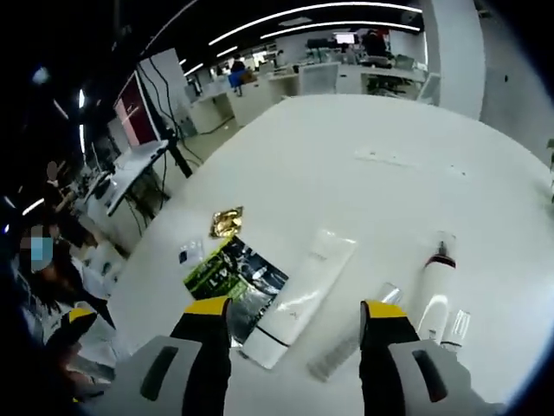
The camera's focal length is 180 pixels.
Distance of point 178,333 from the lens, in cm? 5.7
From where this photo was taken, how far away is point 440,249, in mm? 163
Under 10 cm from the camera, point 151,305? No
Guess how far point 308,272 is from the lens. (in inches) 8.5
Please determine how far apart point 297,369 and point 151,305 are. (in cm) 27.3
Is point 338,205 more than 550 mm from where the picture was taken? No
